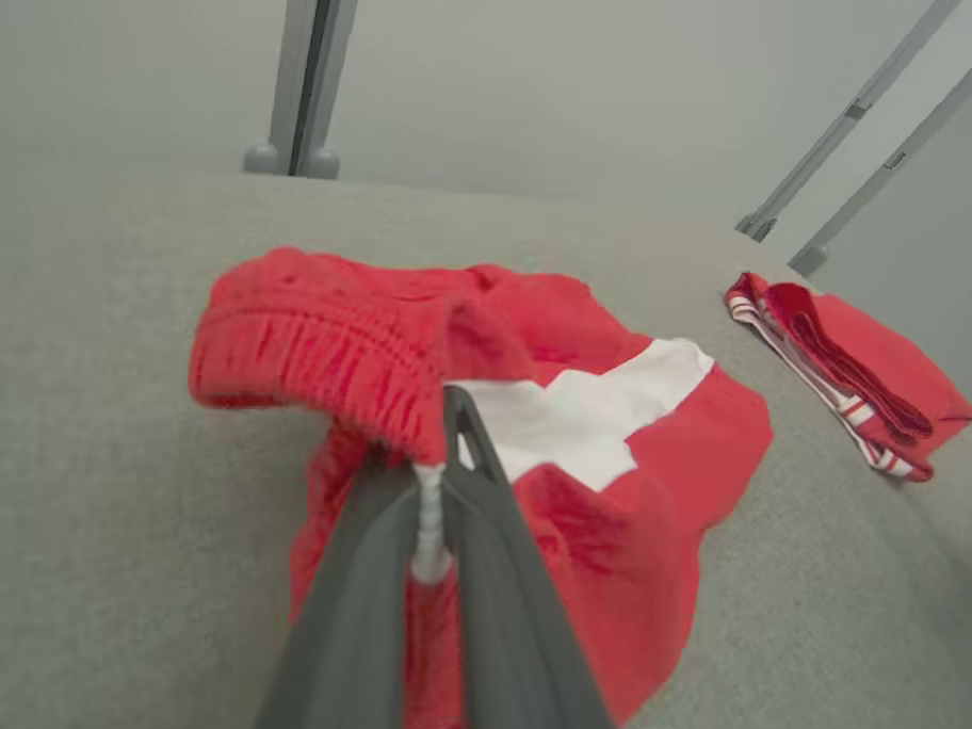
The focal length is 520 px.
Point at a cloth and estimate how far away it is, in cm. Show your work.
Position in the image: (886, 390)
Edge pixels: (780, 283), (935, 449)
Size in the image = sqrt((935 - 780)^2 + (449 - 283)^2) = 227 px
True size ≈ 15.4 cm
Depth = focal length * true size / size in the image = 520 * 15.4 / 227 = 35.3 cm
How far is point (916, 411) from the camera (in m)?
0.337
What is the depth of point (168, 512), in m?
0.166
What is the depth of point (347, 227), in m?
0.320
